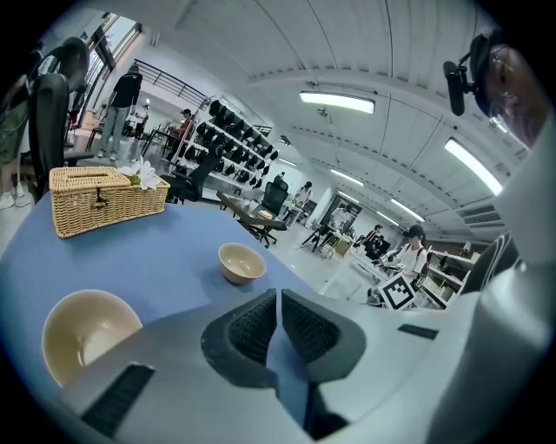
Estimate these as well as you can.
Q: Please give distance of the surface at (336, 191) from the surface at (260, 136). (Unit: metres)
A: 3.55 metres
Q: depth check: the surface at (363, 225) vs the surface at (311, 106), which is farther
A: the surface at (363, 225)
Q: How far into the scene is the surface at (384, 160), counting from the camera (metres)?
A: 2.29 metres
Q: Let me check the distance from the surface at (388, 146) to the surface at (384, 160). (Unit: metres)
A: 0.46 metres
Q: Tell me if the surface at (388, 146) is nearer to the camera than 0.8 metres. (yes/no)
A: no
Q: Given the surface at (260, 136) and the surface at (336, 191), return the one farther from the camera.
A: the surface at (336, 191)
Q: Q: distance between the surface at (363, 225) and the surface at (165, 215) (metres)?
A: 5.48 metres
